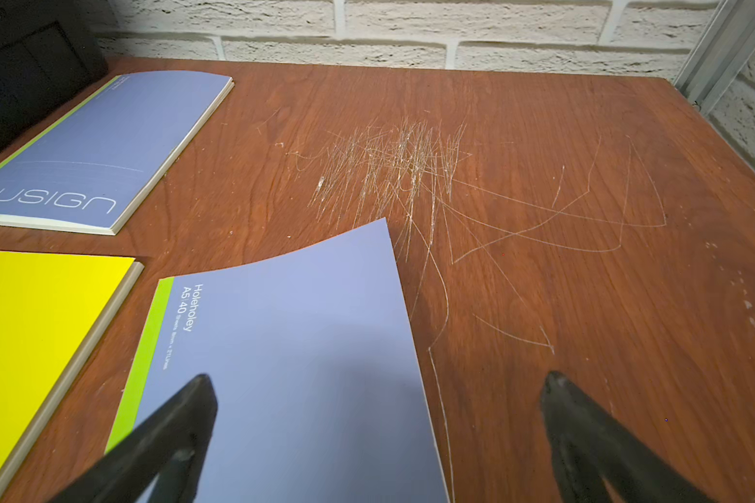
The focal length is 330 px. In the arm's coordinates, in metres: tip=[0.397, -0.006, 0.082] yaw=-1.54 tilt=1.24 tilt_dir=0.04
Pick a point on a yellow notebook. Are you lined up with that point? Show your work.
Yellow notebook: at (22, 310)
Spot straight below the gripper: (389, 448)
Offset right in the image ≈ -0.212 m
Offset up in the image ≈ 0.062 m
Image right, in the arm's axes = (cos(yaw), sin(yaw)) = (cos(-1.54), sin(-1.54)) = (0.031, -1.000)
Image up, in the arm's axes = (-sin(yaw), cos(yaw)) = (1.000, 0.031)
Move = offset right · image right + offset up · image up = -0.212 · (0.031, -1.000) + 0.062 · (1.000, 0.031) = (0.055, 0.214) m
Goal = tip + move = (0.397, -0.006) + (0.055, 0.214) = (0.452, 0.208) m
Length of the move = √(0.055² + 0.214²) = 0.221 m
Lined up (within 0.02 m)? 0.221 ≥ 0.02, so no
